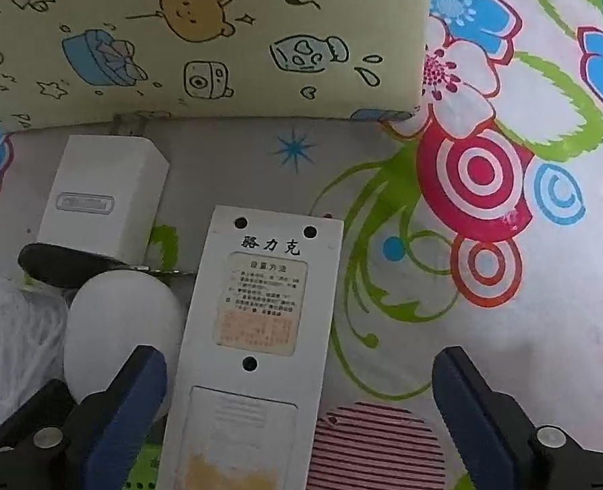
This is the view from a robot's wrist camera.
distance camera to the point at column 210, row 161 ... 16.1 centimetres
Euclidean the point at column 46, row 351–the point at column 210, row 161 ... 10.4 centimetres
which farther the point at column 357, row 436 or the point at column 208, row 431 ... the point at column 357, row 436
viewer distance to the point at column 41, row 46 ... 11.0 centimetres
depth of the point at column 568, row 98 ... 16.1 centimetres
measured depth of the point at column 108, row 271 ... 13.4 centimetres
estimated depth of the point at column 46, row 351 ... 14.2 centimetres
